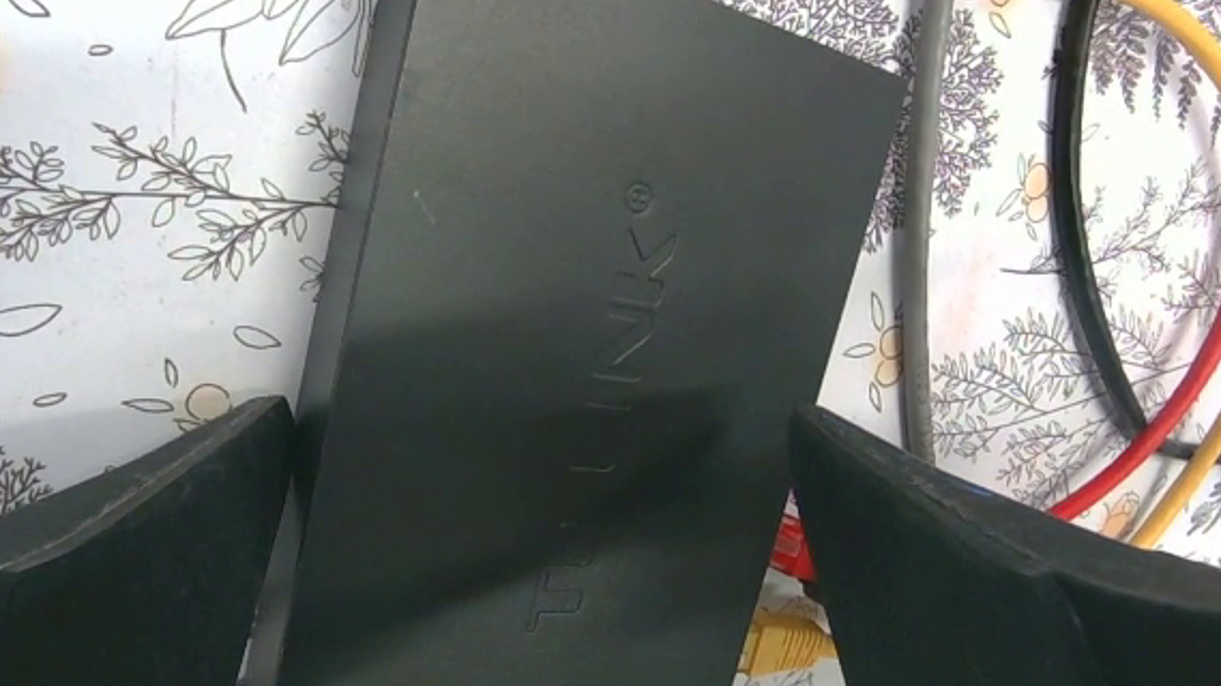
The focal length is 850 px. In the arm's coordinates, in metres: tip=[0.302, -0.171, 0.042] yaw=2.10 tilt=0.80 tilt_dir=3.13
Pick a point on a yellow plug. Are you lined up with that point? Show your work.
Yellow plug: pixel (782, 644)
Spot straight below the gripper: (539, 422)
Offset right in the picture ≈ 0.068 m
Offset up in the picture ≈ -0.069 m
Picture right, in the arm's axes = (cos(yaw), sin(yaw)) = (cos(2.10), sin(2.10)) = (-0.505, 0.863)
Picture up, in the arm's axes = (-sin(yaw), cos(yaw)) = (-0.863, -0.505)
Move = offset right × picture right + offset up × picture up = 0.068 × (-0.505, 0.863) + (-0.069) × (-0.863, -0.505) = (0.025, 0.094) m
Goal = tip + move = (0.302, -0.171) + (0.025, 0.094) = (0.327, -0.077) m
Distance to move = √(0.025² + 0.094²) = 0.097 m
Lined up (within 0.02 m)? 0.097 ≥ 0.02, so no
